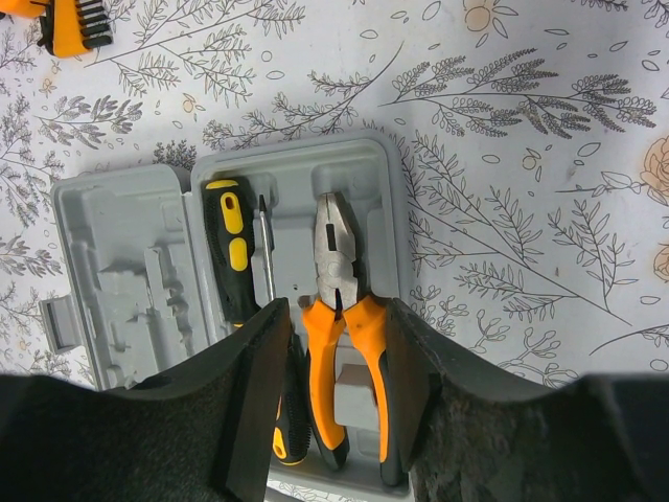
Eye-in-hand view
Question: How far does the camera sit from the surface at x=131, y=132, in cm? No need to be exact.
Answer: Estimated at 27 centimetres.

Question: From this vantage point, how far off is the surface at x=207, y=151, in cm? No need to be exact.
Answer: 25 centimetres, roughly.

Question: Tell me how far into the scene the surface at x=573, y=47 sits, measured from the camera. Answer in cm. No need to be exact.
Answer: About 17 centimetres from the camera.

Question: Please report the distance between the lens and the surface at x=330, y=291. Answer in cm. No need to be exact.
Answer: Roughly 21 centimetres.

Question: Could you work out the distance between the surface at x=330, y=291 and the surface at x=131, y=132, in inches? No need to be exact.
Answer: The distance is about 7 inches.

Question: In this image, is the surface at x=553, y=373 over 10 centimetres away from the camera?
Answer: yes

